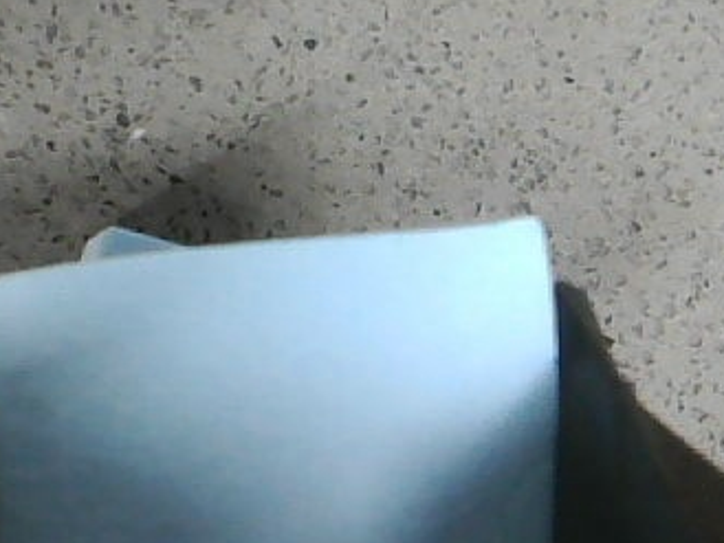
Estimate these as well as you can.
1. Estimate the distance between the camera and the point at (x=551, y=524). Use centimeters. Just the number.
10.9
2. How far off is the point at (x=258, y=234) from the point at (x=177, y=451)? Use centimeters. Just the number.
13.1
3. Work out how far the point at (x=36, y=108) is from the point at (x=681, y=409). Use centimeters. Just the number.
16.0
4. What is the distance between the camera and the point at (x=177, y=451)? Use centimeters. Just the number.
10.1
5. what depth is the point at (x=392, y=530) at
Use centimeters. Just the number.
10.5
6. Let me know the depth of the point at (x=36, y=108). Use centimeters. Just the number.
21.6
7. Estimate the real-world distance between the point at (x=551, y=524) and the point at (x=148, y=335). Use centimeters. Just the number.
4.3
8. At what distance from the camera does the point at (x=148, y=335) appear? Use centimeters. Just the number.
10.0
